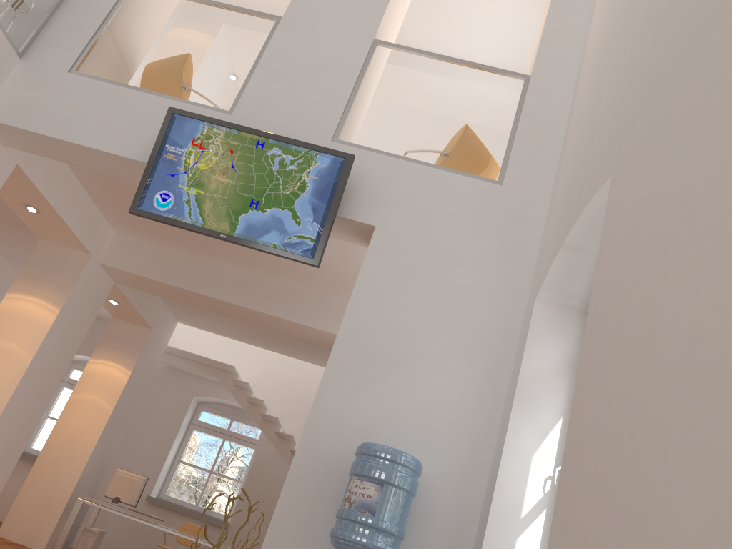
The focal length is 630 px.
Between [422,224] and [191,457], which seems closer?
[422,224]

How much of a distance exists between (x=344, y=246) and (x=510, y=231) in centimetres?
179

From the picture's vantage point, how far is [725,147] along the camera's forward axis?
1.50 m

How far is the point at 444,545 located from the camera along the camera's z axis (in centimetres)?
352

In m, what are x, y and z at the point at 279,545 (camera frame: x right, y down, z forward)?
(-0.48, 1.50, 3.52)

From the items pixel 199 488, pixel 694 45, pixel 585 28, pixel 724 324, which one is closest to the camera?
pixel 724 324

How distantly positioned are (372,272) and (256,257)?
2587mm

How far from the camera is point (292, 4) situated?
5.36m

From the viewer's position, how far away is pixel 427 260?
14.1 feet

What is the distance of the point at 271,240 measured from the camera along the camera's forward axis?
427 cm

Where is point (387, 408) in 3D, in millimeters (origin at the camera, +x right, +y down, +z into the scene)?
(133, 815, 3856)

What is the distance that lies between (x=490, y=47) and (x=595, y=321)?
638cm

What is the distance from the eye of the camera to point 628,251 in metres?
2.08

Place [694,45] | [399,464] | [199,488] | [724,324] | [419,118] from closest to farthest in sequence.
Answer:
1. [724,324]
2. [694,45]
3. [399,464]
4. [419,118]
5. [199,488]

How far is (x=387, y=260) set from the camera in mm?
4301

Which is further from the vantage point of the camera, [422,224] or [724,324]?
[422,224]

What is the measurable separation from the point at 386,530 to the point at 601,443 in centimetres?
168

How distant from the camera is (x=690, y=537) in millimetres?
1136

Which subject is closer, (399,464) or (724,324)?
(724,324)

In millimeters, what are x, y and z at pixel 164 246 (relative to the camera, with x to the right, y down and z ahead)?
(-2259, -308, 7092)

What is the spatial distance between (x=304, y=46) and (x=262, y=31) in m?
0.40

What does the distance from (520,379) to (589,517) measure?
6.35 ft

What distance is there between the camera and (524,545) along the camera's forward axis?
3.24m
